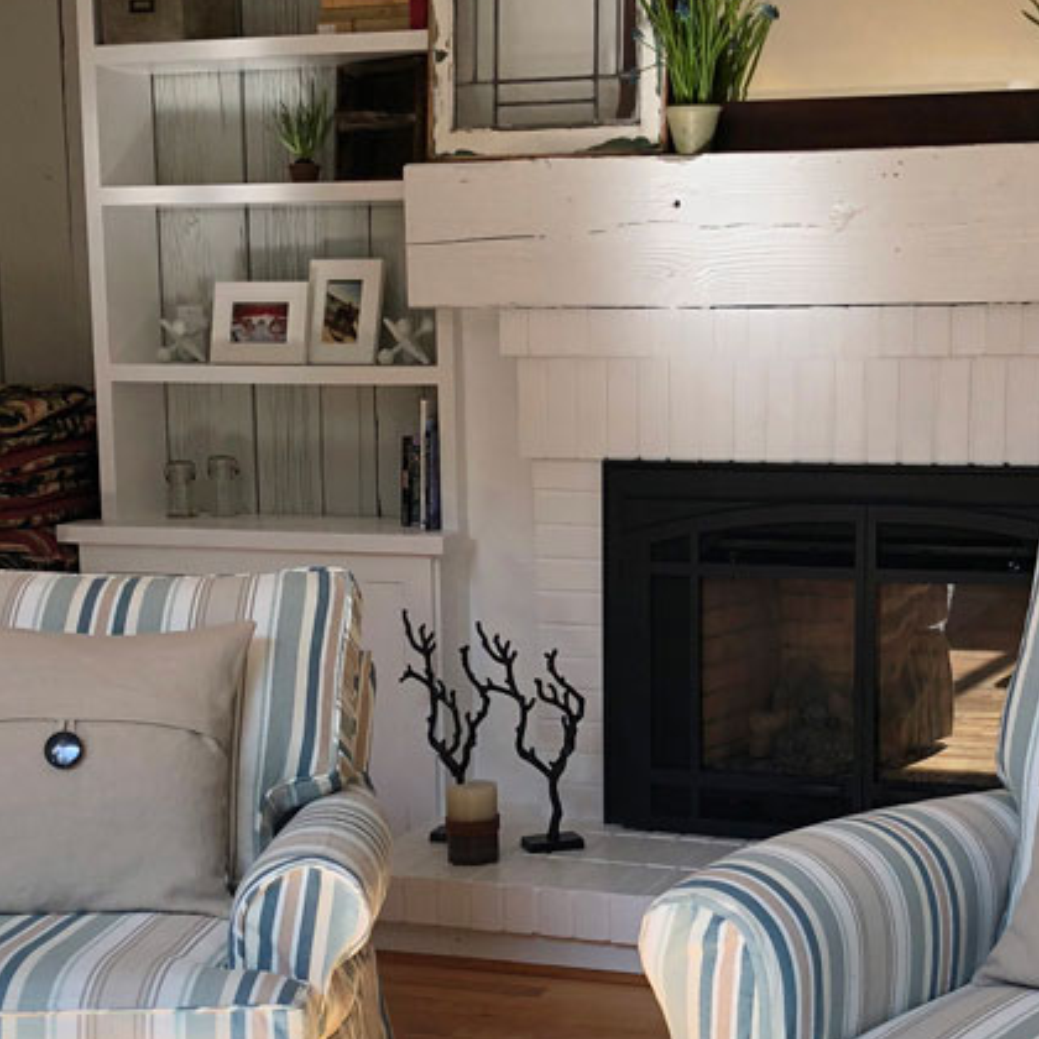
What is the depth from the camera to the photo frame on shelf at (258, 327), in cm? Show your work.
Edge pixels: (210, 322), (308, 322)
Physical size parallel to the image plane ≈ 20.8 cm
Size in pixels = 308 - 210 = 98 px
Focal length ≈ 2320 px
Distance = focal length · physical size / size in pixels = 2320 · 20.8 / 98 = 492.4 cm
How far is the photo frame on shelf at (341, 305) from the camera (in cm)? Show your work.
Edge pixels: (346, 258), (346, 364)
Physical size parallel to the image plane ≈ 22.2 cm
Size in pixels = 364 - 258 = 106 px
Distance = focal length · physical size / size in pixels = 2320 · 22.2 / 106 = 485.9 cm
